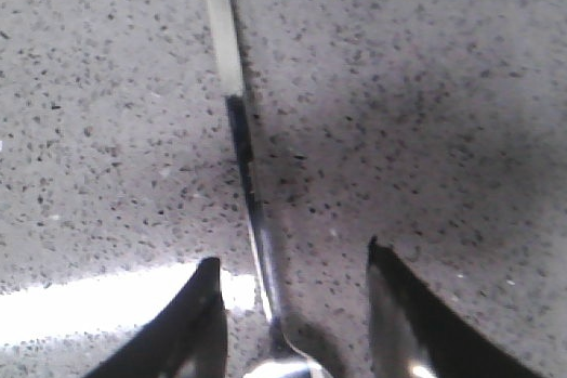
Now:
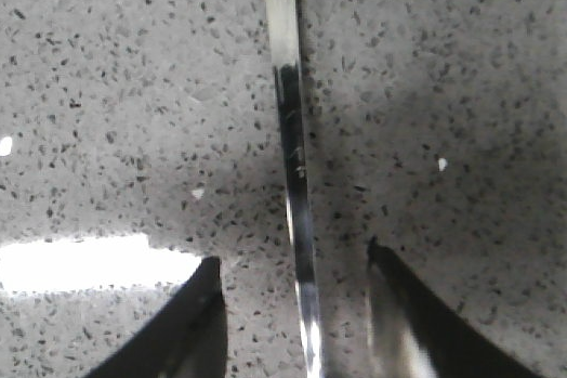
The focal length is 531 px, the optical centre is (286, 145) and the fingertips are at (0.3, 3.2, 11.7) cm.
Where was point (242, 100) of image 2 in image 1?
[196, 91]
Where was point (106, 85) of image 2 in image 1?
[81, 88]
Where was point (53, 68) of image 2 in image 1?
[35, 78]
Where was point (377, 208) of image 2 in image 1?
[314, 172]
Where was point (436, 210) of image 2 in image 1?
[362, 170]
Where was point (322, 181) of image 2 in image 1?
[268, 153]
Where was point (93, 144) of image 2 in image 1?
[73, 138]
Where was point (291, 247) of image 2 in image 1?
[247, 212]
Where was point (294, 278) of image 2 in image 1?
[252, 240]
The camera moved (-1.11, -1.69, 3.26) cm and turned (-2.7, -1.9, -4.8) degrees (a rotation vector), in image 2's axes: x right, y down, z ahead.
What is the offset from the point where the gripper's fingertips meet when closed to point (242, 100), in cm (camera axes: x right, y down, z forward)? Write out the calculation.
Match in image 1: (196, 91)
Lens distortion: small
With the camera's turn undone = (196, 91) rotated by (2.7, 1.9, 4.8) degrees = (219, 59)
Shift in y = 59 − 100 = -41 px
Pixels from centre = 59 − 145 = -86 px
Depth = (focal length × move down − pixels from centre × move ahead) ÷ shift = (531 × (-1.69) − (-86) × 3.26) ÷ (-41) = (-897.39 − (-280.36)) ÷ (-41) = -617.03 ÷ (-41) = 15.0 cm
Right of the camera = (x − centre x) × depth ÷ focal length = (242 − 286) × 15.0 ÷ 531 = -1.2 cm
Down from the camera = (y − centre y) × depth ÷ focal length = (100 − 145) × 15.0 ÷ 531 = -1.3 cm
Offset = (right, down, depth) − fingertips = (-1.2, -1.3, 15.0) − (0.3, 3.2, 11.7) = (-1.5, -4.5, 3.3) cm
Is that point where the fingertips would close? no
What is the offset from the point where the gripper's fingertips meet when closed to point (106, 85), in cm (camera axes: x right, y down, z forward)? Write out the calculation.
Match in image 1: (81, 88)
Lens distortion: small
With the camera's turn undone = (81, 88) rotated by (2.7, 1.9, 4.8) degrees = (106, 47)
Shift in y = 47 − 85 = -38 px
Pixels from centre = 47 − 145 = -98 px
Depth = (focal length × move down − pixels from centre × move ahead) ÷ shift = (531 × (-1.69) − (-98) × 3.26) ÷ (-38) = (-897.39 − (-319.48)) ÷ (-38) = -577.91 ÷ (-38) = 15.2 cm
Right of the camera = (x − centre x) × depth ÷ focal length = (106 − 286) × 15.2 ÷ 531 = -5.2 cm
Down from the camera = (y − centre y) × depth ÷ focal length = (85 − 145) × 15.2 ÷ 531 = -1.7 cm
Offset = (right, down, depth) − fingertips = (-5.2, -1.7, 15.2) − (0.3, 3.2, 11.7) = (-5.5, -4.9, 3.5) cm
Is that point where the fingertips would close? no
